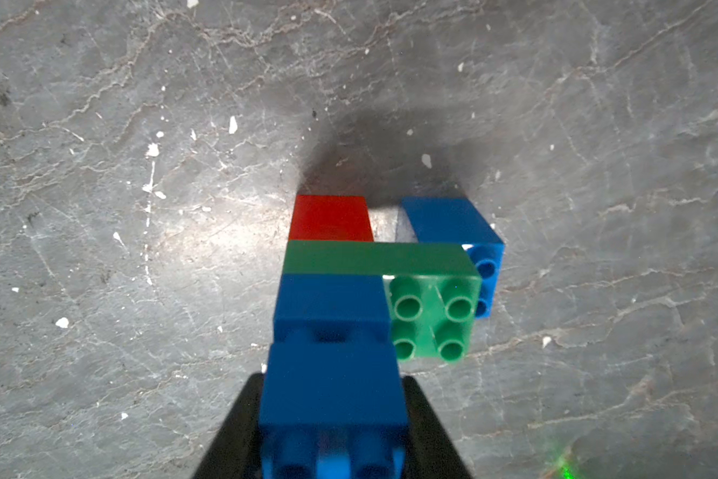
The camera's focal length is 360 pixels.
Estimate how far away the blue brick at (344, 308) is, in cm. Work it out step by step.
Physical span ≈ 3.1 cm
Opposite edges: (275, 307), (388, 309)
Apparent span = √((388 - 275)² + (309 - 307)²) = 113 px
Distance from the camera = focal length × physical span / apparent span = 360 × 3.1 / 113 = 9.9 cm
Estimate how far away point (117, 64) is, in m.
0.14
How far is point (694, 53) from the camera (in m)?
0.14
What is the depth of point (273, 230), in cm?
17.4
